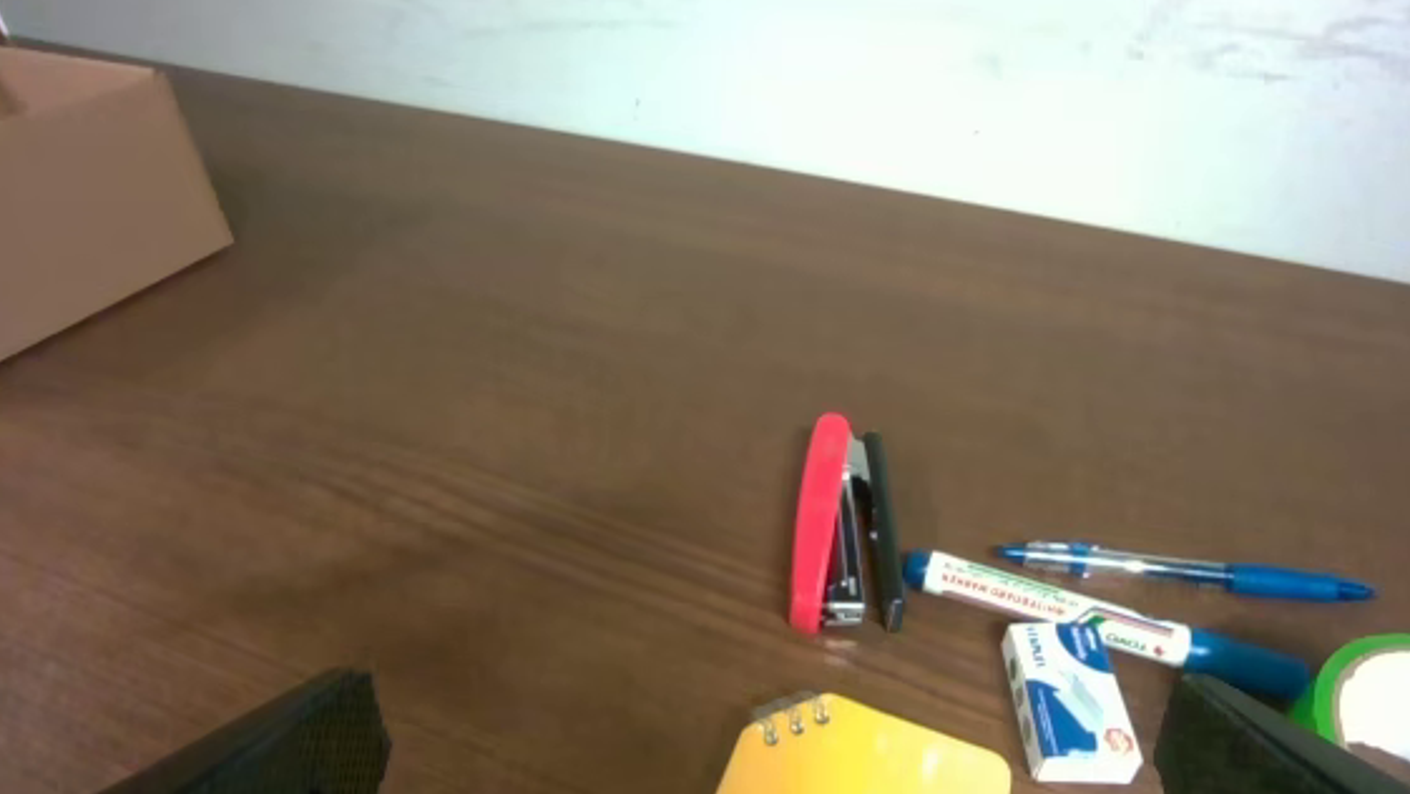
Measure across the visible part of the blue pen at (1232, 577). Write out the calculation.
Physical size ≈ 14.5 cm
Opposite edges: (993, 549), (1373, 594)
Size in the image = √((1373 − 993)² + (594 − 549)²) = 383 px
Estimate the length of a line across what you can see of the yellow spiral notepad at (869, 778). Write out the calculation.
Physical size ≈ 8.5 cm
Opposite edges: (722, 778), (1011, 778)
Size in the image = 1011 − 722 = 289 px
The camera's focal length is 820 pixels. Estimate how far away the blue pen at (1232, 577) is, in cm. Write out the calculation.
Distance from the camera = focal length × physical size / size in the image = 820 × 14.5 / 383 = 31.0 cm
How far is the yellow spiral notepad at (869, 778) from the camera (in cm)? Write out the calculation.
Distance from the camera = focal length × physical size / size in the image = 820 × 8.5 / 289 = 24.1 cm
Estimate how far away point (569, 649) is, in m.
0.283
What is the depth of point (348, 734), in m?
0.087
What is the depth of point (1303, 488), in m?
0.367
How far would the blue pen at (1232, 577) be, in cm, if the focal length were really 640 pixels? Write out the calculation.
Distance from the camera = focal length × physical size / size in the image = 640 × 14.5 / 383 = 24.2 cm
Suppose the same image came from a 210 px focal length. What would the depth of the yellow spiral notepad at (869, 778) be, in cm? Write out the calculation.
Distance from the camera = focal length × physical size / size in the image = 210 × 8.5 / 289 = 6.2 cm
